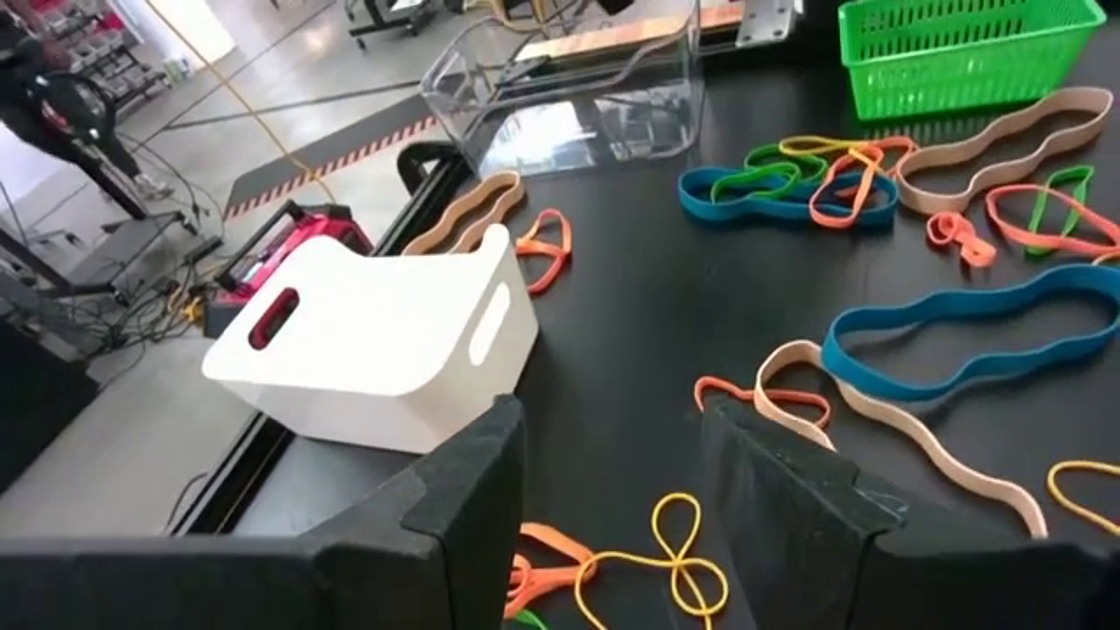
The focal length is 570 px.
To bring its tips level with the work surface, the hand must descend 0.19 m.
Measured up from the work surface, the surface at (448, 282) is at 0.04 m.
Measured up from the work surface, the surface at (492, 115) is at 0.07 m.
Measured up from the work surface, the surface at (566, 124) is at 0.05 m.
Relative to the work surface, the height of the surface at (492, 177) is 0.02 m.
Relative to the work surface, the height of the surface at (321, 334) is 0.03 m.
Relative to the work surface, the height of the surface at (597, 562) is 0.00 m.
